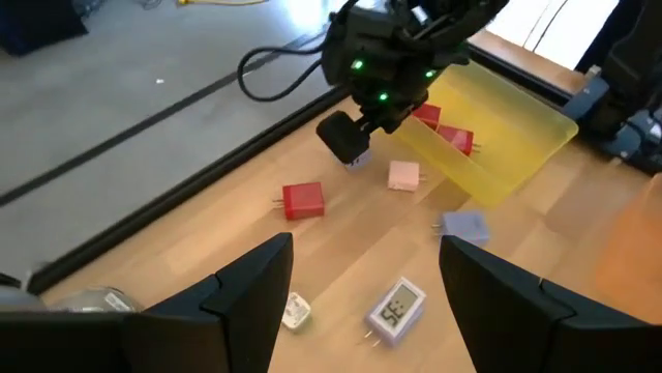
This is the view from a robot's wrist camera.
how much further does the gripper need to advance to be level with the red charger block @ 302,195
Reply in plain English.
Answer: About 345 millimetres.
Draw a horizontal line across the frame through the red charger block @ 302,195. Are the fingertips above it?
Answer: No.
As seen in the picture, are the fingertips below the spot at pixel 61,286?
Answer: No.
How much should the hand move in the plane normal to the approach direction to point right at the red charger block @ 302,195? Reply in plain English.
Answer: Move 56 millimetres to the left and 113 millimetres down.
